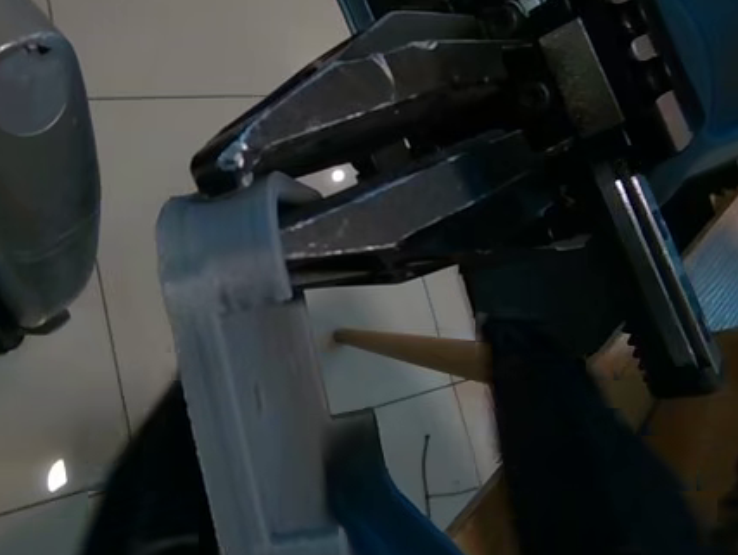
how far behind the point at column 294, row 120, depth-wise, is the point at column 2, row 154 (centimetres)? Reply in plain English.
The point at column 2, row 154 sits 28.1 cm further back.
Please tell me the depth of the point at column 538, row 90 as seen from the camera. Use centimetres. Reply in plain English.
Its depth is about 12.2 cm.
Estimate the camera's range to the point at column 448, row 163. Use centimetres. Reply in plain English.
Close to 10.2 cm.
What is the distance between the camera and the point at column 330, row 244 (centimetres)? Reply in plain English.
Estimated at 8.7 cm.
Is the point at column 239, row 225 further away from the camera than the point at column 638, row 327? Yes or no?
no
